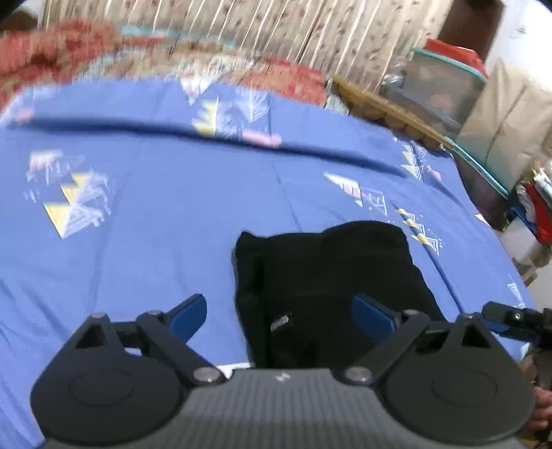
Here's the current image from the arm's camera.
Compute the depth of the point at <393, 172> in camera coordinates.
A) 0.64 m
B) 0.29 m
A) 0.64 m
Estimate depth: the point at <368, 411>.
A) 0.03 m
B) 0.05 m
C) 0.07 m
B) 0.05 m
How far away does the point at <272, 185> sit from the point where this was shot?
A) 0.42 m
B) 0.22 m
A) 0.42 m
